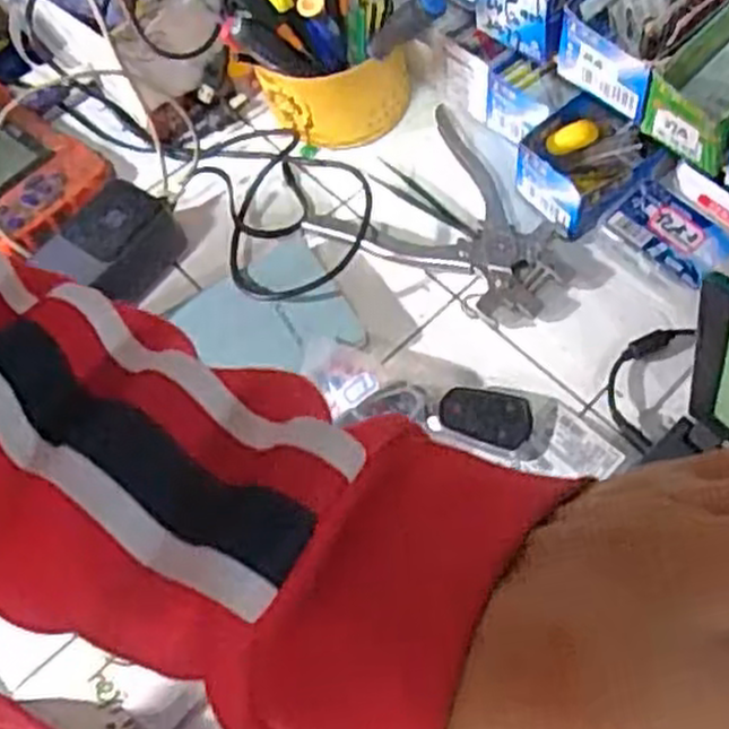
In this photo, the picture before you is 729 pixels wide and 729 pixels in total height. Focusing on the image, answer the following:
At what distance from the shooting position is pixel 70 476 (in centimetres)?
20.1

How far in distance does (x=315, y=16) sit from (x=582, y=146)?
0.653 ft

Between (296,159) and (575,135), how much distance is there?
0.209 meters

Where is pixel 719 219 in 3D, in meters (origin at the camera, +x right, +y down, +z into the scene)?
(0.240, -0.097, 0.563)

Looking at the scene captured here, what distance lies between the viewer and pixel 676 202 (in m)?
0.567

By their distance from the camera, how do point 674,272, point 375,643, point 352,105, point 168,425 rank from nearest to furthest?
1. point 375,643
2. point 168,425
3. point 674,272
4. point 352,105

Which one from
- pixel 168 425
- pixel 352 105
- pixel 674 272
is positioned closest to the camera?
pixel 168 425

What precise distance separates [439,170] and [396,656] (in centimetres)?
50.0

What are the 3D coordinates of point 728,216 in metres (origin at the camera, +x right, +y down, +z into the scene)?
(0.247, -0.100, 0.563)

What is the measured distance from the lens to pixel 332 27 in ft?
1.885

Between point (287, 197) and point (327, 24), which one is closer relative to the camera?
point (327, 24)

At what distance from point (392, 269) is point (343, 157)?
11.0cm

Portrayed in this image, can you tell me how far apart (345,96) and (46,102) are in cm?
24.7

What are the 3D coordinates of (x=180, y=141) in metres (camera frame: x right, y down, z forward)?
(-0.140, -0.173, 0.679)

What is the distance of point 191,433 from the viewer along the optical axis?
209 millimetres

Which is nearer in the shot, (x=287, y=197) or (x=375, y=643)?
(x=375, y=643)

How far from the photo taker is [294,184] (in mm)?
661

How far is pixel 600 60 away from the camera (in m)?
0.498

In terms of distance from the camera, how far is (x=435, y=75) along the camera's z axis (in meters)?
0.662

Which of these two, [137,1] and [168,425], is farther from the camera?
[137,1]

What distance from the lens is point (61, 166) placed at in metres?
0.668

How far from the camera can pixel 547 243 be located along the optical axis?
0.583m

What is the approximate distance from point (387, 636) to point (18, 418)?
3.87 inches
